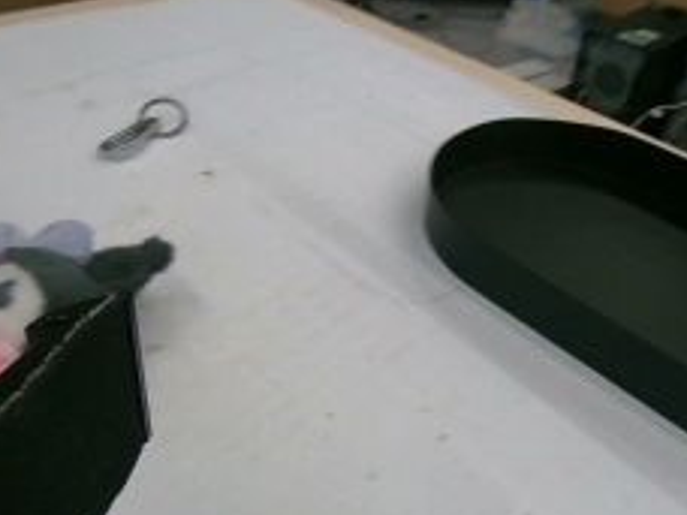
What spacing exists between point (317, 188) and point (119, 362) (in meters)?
0.302

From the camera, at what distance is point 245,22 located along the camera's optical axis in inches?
23.73

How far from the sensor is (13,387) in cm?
6.9

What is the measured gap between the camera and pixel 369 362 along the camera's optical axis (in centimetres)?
27.7

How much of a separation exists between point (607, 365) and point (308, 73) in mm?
339

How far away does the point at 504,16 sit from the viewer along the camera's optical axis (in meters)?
2.735

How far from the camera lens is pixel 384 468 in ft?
0.774

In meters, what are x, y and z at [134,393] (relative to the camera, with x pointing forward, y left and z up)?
(0.093, 0.029, -0.019)

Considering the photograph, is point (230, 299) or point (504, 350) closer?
point (504, 350)

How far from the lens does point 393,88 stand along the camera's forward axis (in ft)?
1.647

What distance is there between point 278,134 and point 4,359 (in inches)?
10.30

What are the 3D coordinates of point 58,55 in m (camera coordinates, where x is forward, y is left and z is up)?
(0.527, 0.220, 0.157)

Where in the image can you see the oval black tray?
[640, 254]

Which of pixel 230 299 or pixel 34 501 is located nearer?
pixel 34 501

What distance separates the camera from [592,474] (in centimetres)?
23.5

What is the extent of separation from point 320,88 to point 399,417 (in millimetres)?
309

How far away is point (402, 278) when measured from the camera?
0.323 metres
